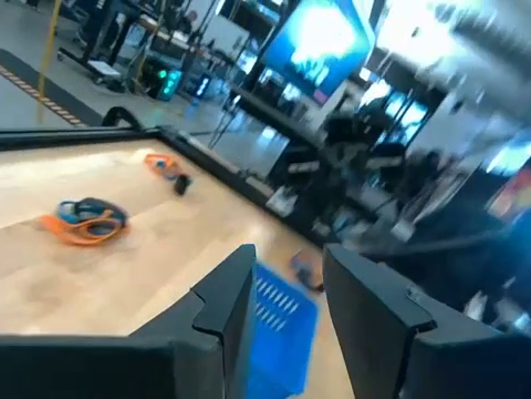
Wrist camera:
What distance is the blue basket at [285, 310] from the camera at? Round it.
approx. 41 centimeters

Quick one: in the hand's frame, is the blue basket up or down from the tool line, and how far? Round it.
down by 20 centimeters

